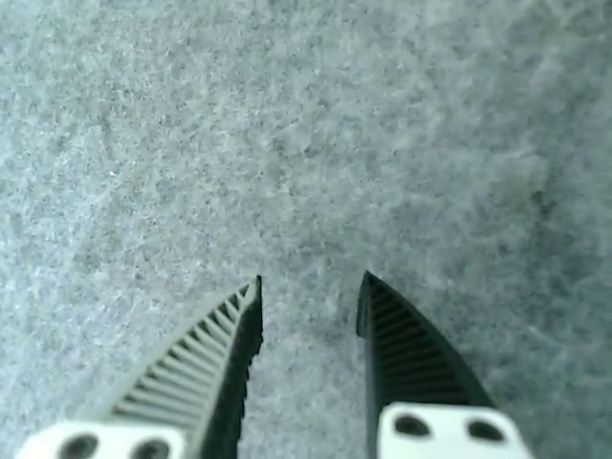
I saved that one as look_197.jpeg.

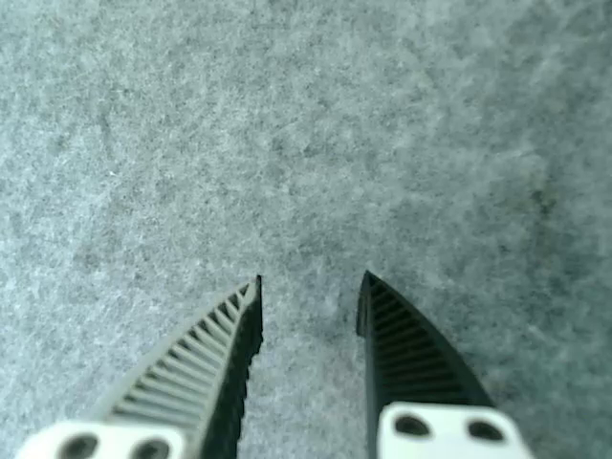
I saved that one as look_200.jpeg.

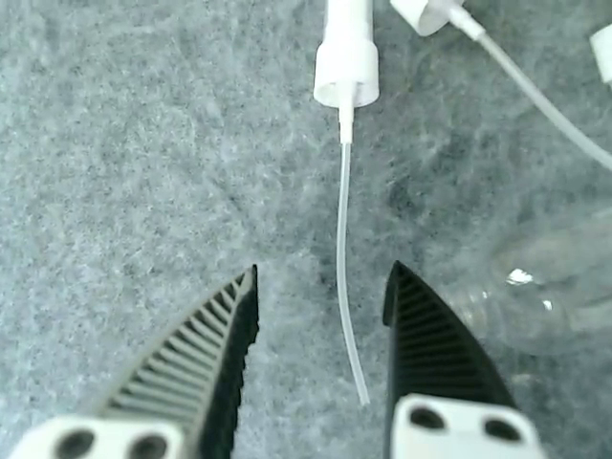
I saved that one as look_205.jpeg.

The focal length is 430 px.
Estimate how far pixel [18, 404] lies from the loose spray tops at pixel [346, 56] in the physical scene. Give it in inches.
6.5 inches.

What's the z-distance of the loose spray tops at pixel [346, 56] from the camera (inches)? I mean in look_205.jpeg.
5.3 inches.

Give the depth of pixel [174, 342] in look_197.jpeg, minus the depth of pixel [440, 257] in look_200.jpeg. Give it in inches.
-1.1 inches.

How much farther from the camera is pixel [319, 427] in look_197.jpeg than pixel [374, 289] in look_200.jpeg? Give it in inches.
0.9 inches.

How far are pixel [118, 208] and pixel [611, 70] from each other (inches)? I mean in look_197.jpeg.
5.9 inches.

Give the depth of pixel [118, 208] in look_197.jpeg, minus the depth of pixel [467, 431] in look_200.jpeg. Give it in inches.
2.7 inches.

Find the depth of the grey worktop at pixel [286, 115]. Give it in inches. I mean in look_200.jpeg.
5.1 inches.

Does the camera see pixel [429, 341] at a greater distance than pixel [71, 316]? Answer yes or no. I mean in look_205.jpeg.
No.

